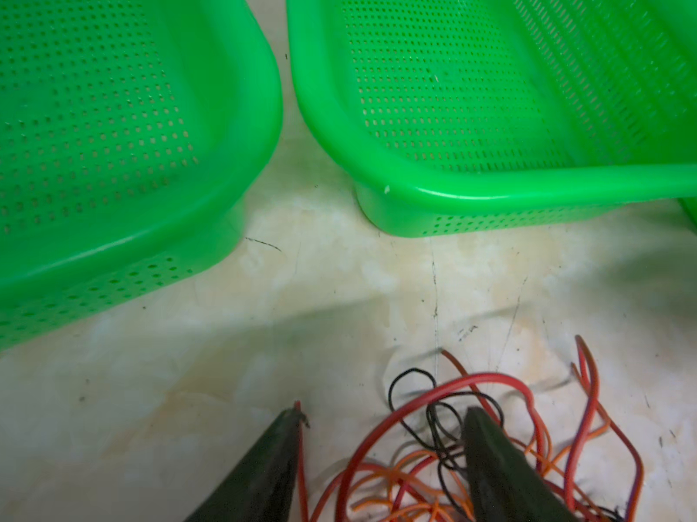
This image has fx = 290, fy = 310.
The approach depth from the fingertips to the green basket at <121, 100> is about 17.3 cm.
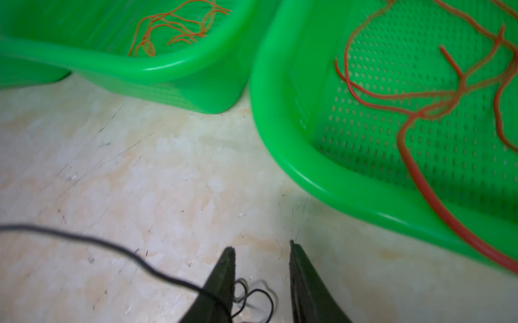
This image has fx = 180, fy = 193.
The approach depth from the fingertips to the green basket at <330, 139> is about 10.5 cm.
